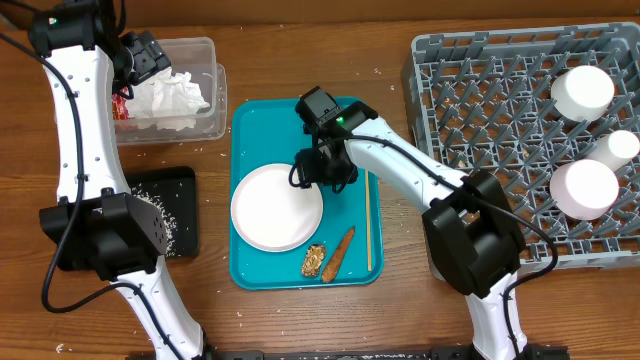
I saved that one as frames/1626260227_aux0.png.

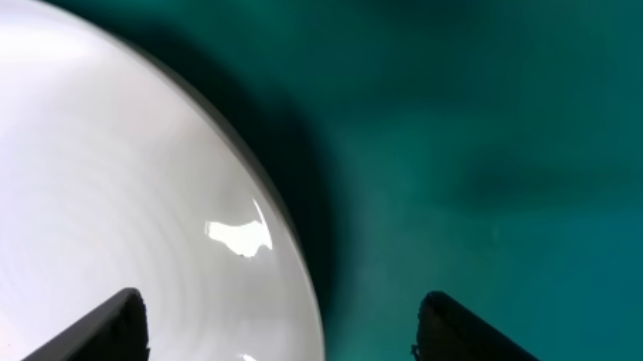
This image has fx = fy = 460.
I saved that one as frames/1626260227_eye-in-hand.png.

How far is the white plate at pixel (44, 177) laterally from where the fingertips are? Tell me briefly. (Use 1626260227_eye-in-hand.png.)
Roughly 7.8 centimeters to the left.
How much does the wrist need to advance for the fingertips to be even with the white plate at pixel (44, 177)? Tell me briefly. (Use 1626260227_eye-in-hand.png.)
About 6.1 centimeters.
